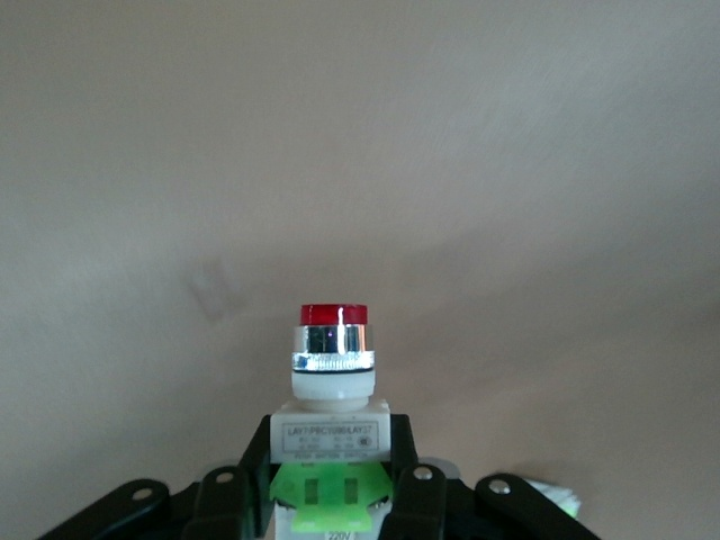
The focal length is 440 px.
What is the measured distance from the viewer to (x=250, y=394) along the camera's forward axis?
238 millimetres

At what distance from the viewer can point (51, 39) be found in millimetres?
211

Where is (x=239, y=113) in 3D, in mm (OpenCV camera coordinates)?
(-62, -80, 215)

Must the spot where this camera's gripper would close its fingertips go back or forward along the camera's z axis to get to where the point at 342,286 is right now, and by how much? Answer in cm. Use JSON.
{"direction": "forward", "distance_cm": 6.4}

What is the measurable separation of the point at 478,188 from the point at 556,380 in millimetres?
112

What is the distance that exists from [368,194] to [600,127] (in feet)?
0.39

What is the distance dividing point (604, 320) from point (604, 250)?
0.04 m

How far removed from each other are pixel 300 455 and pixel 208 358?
0.389 ft

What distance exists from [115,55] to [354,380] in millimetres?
197

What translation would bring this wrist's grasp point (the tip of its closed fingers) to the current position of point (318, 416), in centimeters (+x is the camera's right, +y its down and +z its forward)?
(-0.4, -1.7, -2.5)

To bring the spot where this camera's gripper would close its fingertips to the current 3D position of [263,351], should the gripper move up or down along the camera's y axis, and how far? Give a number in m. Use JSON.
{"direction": "up", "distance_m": 0.021}

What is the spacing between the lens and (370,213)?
222 millimetres

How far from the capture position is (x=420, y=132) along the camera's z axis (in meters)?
0.21

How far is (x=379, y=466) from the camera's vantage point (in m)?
0.13

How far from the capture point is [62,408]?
0.789 ft

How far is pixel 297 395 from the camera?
0.482ft

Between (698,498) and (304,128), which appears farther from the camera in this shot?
(698,498)

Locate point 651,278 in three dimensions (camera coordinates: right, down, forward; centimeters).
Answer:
(15.0, 0.2, 22.6)

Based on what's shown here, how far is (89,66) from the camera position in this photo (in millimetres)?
212

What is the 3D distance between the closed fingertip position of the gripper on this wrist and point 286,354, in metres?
0.08

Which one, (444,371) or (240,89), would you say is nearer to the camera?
(240,89)

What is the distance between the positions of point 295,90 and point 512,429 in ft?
0.69

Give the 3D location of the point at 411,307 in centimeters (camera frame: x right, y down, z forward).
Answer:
(2.5, 1.7, 22.9)

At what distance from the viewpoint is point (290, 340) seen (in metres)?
0.23
